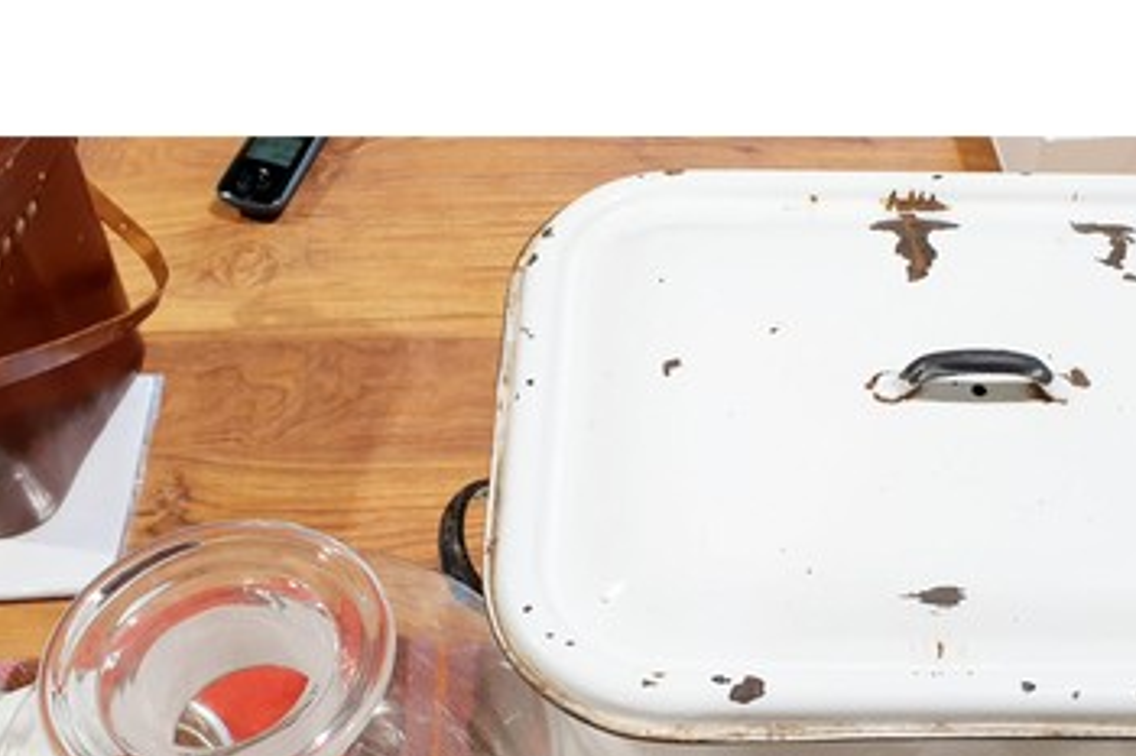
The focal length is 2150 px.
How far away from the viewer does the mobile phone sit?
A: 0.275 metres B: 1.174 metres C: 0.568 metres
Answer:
B
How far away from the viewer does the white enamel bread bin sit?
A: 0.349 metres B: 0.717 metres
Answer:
B
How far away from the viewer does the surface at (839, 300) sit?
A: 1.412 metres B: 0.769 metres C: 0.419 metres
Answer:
B
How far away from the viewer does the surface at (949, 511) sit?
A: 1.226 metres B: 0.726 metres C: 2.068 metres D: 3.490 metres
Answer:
B
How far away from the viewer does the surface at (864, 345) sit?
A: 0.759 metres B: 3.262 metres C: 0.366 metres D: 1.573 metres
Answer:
A
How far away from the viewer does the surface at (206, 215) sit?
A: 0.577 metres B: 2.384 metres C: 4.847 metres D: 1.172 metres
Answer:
D
